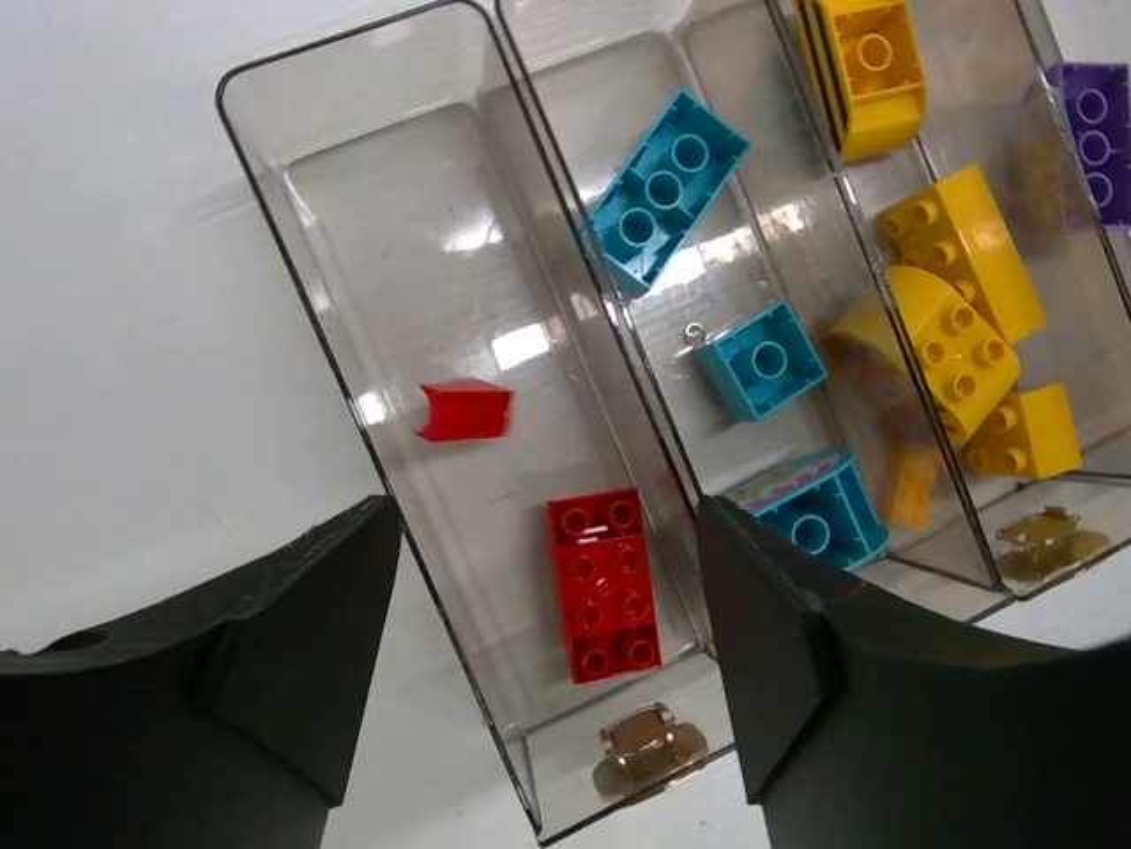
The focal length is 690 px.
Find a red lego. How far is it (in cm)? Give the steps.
Position in the image: (603, 570)
Edges: (592, 495), (616, 674)
Size in the image = sqrt((616 - 592)^2 + (674 - 495)^2) = 181 px
Physical size: about 6.1 cm
Depth = focal length * physical size / size in the image = 690 * 6.1 / 181 = 23.3 cm
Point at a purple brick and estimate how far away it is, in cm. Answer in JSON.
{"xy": [1093, 89], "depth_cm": 26.1}
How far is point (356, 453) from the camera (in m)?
0.24
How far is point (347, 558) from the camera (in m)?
0.12
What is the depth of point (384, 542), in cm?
14.2
